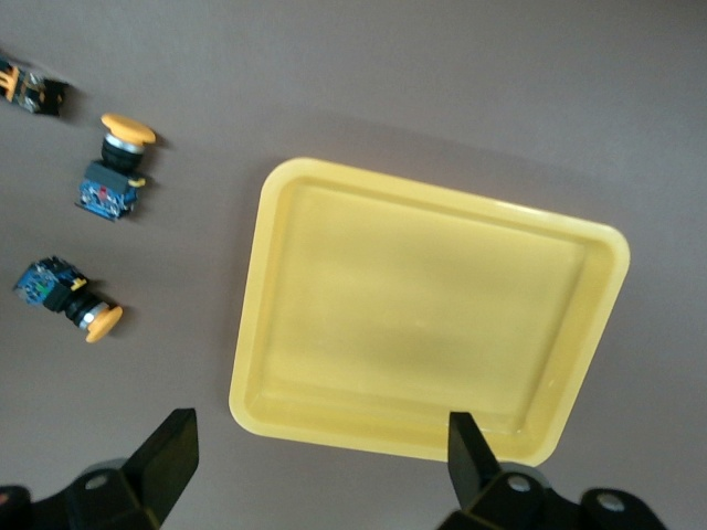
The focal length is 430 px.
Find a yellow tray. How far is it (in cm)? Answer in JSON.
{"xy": [405, 303], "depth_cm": 41.1}
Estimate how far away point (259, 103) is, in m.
0.354
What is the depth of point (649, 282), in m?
0.421
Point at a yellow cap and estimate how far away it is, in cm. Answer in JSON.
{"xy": [130, 131], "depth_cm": 32.7}
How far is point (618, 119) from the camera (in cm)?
37.5
